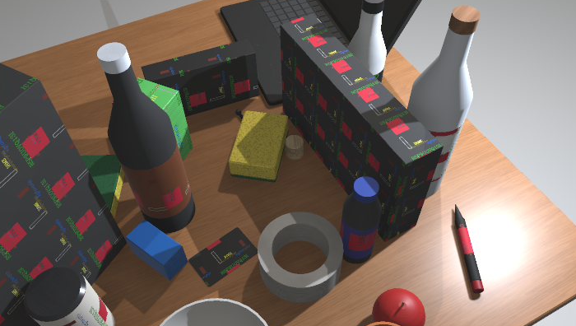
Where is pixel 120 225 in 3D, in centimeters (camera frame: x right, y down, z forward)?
(-24.8, 9.2, 75.1)

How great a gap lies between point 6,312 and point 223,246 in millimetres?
277

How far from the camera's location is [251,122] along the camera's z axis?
825 millimetres

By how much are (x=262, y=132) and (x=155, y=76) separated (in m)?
0.19

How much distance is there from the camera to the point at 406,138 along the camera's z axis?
610mm

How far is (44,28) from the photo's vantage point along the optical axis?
2.17 m

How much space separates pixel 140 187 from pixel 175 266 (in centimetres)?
11.9

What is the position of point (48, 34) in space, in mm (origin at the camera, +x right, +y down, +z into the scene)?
(-1002, -534, 2143)

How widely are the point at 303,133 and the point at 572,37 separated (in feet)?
5.70

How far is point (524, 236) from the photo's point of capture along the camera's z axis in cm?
72.8

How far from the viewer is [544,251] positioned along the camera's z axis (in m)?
0.71

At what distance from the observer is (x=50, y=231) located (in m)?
0.58

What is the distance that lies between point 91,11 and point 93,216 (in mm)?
1860

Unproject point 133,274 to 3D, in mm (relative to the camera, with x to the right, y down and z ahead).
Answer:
(-213, 154, 701)

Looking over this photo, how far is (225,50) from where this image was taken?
0.84 metres

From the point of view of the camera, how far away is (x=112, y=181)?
768 mm

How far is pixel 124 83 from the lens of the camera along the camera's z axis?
547mm

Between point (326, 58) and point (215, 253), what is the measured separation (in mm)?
314
